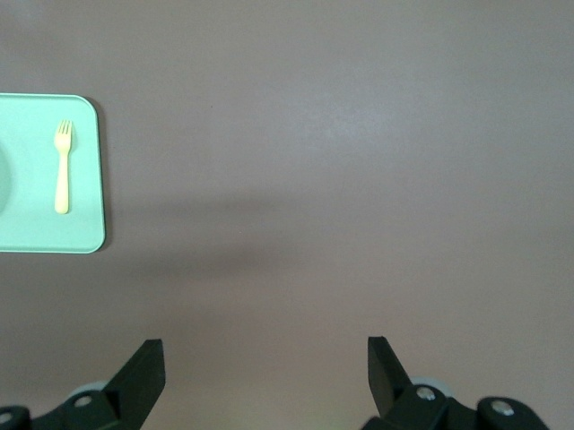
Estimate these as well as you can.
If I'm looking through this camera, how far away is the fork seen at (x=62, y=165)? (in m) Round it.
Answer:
It's 0.58 m away.
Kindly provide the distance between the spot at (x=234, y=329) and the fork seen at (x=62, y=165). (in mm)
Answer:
approx 410 mm
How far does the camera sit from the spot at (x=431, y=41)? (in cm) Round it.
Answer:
Looks like 55 cm.
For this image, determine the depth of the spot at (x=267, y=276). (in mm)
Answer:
Its depth is about 618 mm.
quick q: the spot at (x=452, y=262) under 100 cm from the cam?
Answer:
Yes.
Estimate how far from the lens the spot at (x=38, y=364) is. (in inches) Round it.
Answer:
Around 25 in.
